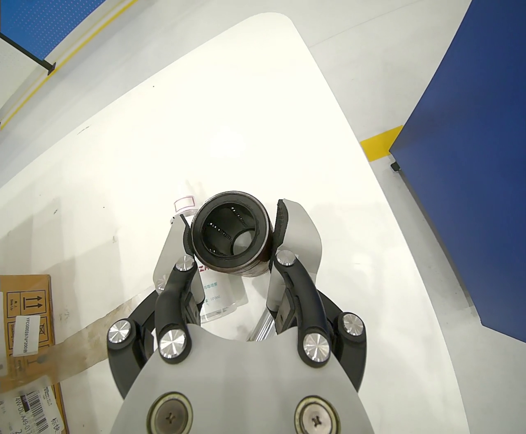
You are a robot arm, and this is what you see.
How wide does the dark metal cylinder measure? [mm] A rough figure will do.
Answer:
46 millimetres
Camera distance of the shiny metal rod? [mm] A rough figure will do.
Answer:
160 millimetres
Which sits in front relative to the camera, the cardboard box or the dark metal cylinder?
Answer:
the dark metal cylinder
